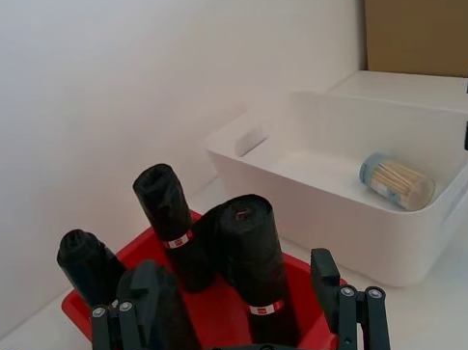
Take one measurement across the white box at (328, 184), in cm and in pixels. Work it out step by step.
Real span ~ 28.7 cm
Endpoints: (217, 168), (466, 204)
Apparent span = sqrt((466 - 217)**2 + (204 - 168)**2) = 252 px
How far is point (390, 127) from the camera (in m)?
0.51
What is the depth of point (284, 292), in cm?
32.5
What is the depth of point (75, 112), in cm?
46.9
